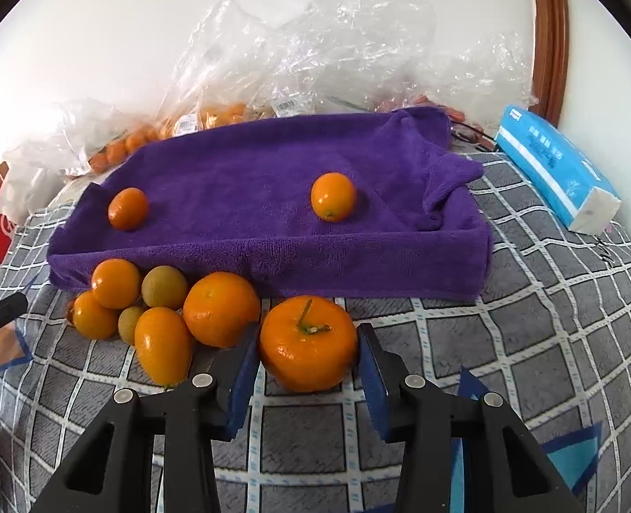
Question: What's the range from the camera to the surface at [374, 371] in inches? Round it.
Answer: About 3 inches

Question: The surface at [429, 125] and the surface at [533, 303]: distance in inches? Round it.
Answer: About 9 inches

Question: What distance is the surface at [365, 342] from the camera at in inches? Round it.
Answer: About 4 inches

